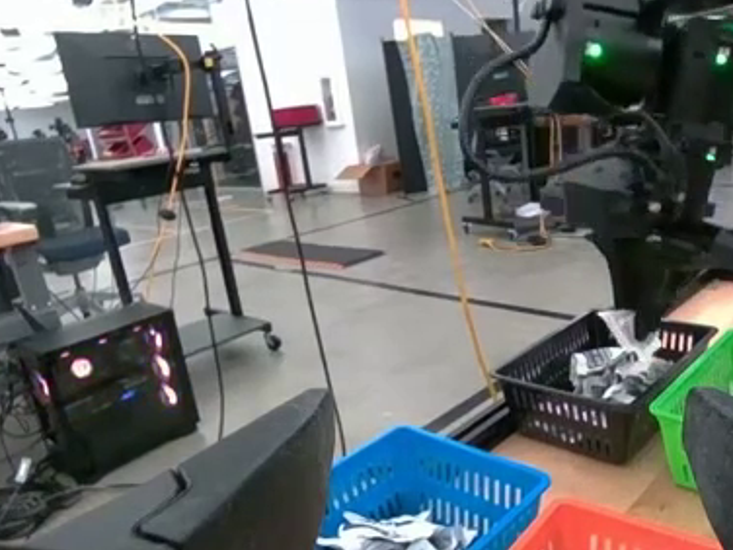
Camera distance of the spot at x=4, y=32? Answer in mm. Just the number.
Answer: 4406
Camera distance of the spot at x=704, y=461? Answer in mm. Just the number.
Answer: 92
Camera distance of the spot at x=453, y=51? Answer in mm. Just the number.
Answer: 4134
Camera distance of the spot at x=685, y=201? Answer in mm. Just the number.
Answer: 375
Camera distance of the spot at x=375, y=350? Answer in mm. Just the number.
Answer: 2567
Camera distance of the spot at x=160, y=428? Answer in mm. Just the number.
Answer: 2161
